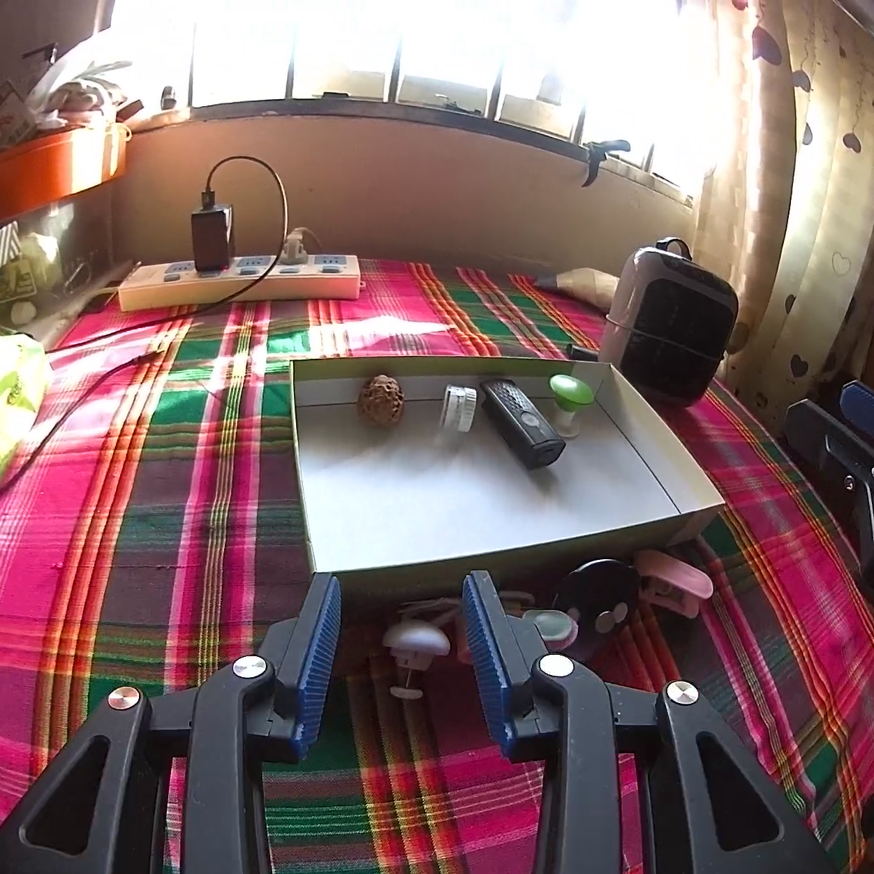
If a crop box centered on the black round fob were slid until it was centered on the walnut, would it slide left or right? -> left
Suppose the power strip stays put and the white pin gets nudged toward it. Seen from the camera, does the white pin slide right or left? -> left
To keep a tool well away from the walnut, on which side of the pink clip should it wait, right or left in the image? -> right
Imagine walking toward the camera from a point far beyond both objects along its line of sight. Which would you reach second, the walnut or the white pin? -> the white pin
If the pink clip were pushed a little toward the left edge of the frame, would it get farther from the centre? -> no
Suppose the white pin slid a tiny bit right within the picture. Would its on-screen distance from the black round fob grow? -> no
